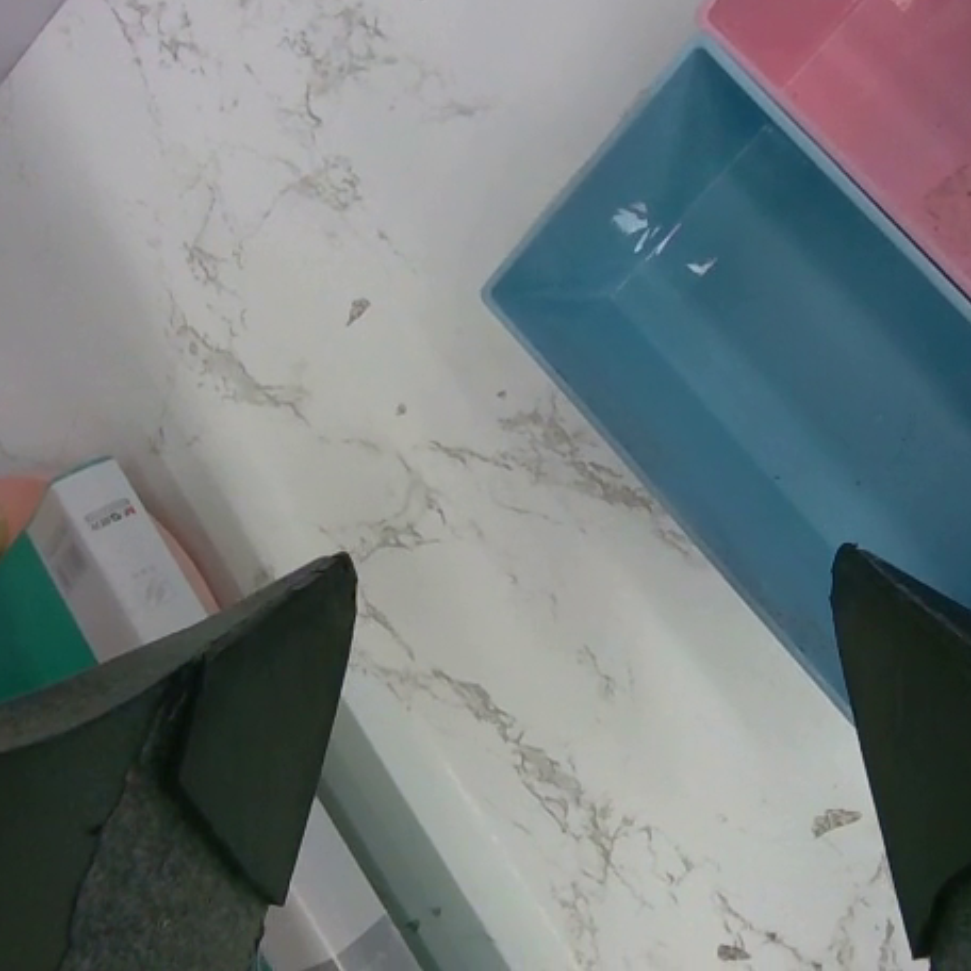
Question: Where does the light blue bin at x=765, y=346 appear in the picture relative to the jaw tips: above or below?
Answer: above

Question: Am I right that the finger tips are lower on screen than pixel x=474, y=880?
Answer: no

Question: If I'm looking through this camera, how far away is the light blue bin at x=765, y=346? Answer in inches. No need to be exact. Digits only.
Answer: 9

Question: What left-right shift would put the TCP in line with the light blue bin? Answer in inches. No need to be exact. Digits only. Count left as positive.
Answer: -2

